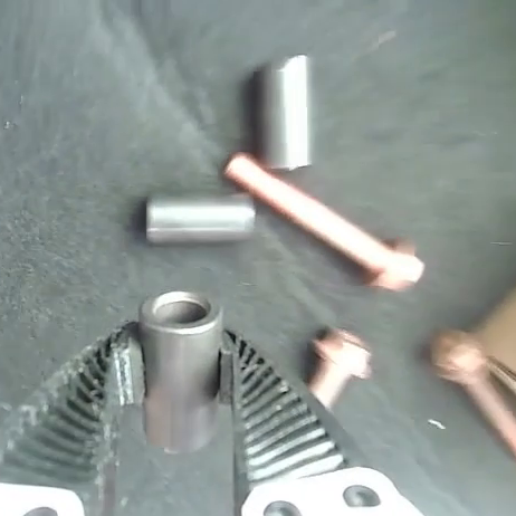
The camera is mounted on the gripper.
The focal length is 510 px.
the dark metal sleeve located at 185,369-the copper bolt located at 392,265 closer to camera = The dark metal sleeve.
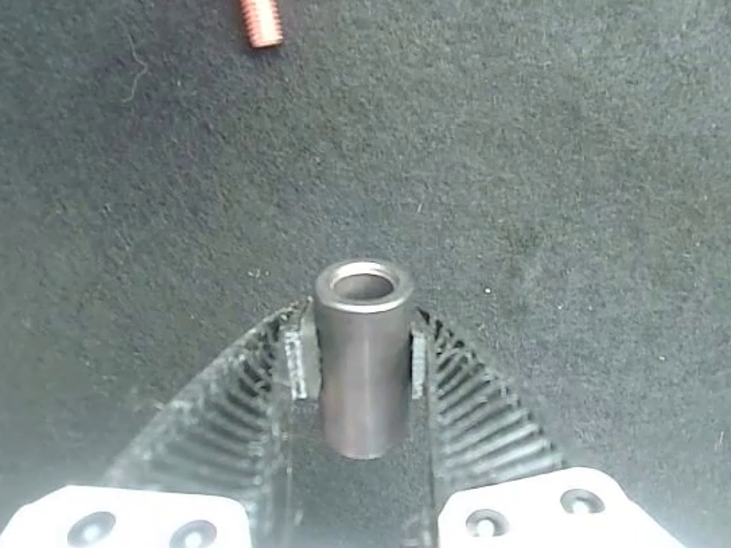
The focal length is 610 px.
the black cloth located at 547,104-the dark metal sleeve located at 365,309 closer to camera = The dark metal sleeve.
